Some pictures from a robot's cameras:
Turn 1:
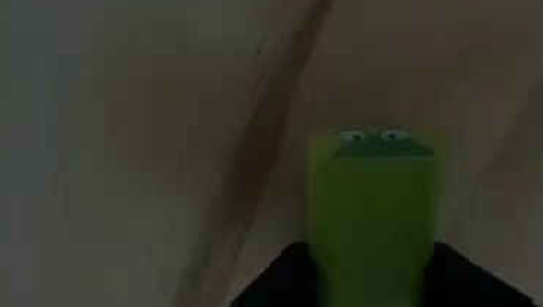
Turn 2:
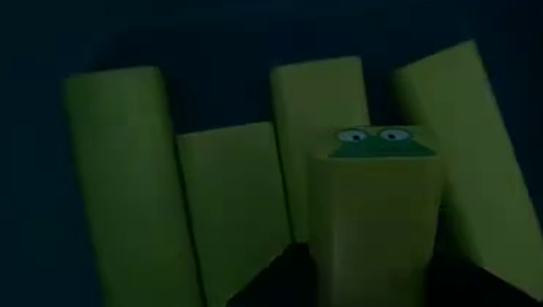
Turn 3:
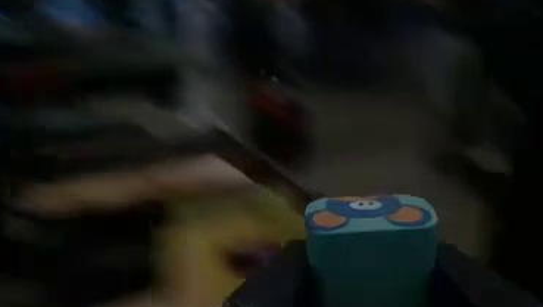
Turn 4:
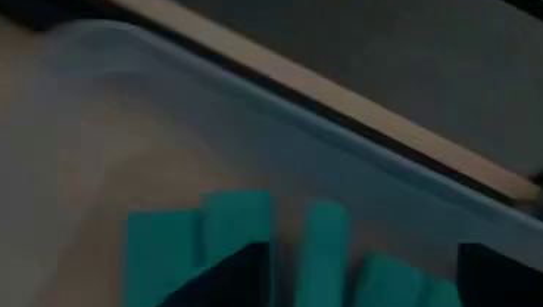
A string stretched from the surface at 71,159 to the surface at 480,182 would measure 16.3 centimetres.
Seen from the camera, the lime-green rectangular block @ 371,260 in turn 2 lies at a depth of 9.1 centimetres.
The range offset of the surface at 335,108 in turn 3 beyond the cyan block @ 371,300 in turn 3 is 354.2 centimetres.
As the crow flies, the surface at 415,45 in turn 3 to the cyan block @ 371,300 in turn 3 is 414.1 centimetres.
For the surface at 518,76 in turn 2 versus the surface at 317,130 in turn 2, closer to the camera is the surface at 317,130 in turn 2.
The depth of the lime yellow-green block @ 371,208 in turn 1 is 8.8 centimetres.
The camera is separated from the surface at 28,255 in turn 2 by 13.8 centimetres.
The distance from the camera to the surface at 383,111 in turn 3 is 364.6 centimetres.
